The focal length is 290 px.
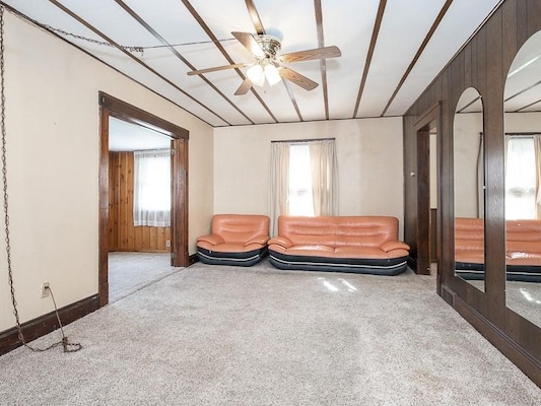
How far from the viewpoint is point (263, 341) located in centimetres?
233

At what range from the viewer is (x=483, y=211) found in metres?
2.50

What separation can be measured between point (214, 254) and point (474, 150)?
12.5 ft

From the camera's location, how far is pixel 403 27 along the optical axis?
2459mm

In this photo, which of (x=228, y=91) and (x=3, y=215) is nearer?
(x=3, y=215)

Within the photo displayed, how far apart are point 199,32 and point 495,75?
2.39 m

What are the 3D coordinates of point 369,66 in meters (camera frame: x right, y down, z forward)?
(1.07, -1.48, 3.20)

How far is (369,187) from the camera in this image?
541 centimetres

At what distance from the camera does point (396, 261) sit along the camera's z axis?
4.33 m

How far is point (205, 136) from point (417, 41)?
3931 mm

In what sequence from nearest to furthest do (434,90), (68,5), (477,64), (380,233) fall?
(68,5) < (477,64) < (434,90) < (380,233)

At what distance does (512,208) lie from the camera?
85.2 inches

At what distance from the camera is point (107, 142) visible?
313 cm

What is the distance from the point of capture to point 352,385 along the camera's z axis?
5.88 feet

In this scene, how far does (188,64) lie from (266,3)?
127 centimetres

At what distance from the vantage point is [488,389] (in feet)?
5.82

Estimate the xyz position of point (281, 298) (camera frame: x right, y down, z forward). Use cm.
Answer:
(12, 110, 336)

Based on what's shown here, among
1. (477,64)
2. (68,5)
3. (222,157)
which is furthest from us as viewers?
(222,157)

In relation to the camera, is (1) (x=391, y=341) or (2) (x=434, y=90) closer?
(1) (x=391, y=341)

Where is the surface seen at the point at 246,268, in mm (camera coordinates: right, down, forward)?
(-412, 1085, 4845)

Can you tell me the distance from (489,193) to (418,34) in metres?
1.48

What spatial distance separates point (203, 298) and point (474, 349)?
255 centimetres
